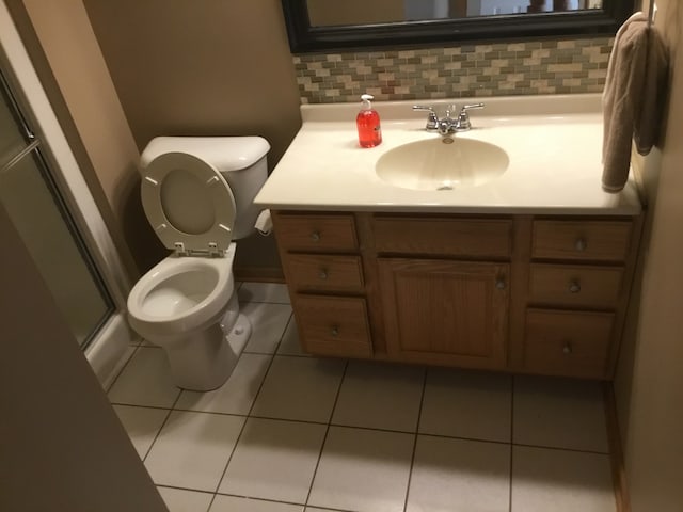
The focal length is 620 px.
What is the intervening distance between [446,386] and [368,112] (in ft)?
3.01

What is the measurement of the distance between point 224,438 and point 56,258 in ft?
2.74

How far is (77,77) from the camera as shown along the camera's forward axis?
201 centimetres

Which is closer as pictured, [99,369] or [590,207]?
[590,207]

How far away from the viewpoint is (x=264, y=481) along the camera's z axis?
1.83 metres

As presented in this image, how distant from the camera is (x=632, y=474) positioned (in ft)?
5.04

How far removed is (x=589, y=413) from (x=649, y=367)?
55 centimetres

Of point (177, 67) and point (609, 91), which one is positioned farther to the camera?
point (177, 67)

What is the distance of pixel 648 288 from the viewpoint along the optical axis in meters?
1.40

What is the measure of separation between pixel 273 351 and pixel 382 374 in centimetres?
43

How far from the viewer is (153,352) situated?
236 centimetres

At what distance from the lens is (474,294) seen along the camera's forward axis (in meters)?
1.72

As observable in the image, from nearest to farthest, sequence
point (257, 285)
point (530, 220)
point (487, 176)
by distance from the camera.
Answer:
1. point (530, 220)
2. point (487, 176)
3. point (257, 285)

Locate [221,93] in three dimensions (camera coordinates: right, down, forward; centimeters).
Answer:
(-41, -56, 212)

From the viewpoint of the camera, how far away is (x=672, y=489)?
3.74ft

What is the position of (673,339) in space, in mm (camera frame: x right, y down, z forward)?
(630, 159, 1167)

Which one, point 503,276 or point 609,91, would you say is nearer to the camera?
point 609,91

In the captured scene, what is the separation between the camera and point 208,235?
2.13 m

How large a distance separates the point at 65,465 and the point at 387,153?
1.27 m

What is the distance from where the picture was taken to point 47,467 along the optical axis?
79cm

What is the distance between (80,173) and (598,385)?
1.84m

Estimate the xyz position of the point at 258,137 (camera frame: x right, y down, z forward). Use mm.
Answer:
(-290, -417, 2154)

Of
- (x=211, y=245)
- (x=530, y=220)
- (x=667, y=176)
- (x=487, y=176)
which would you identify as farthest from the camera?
(x=211, y=245)
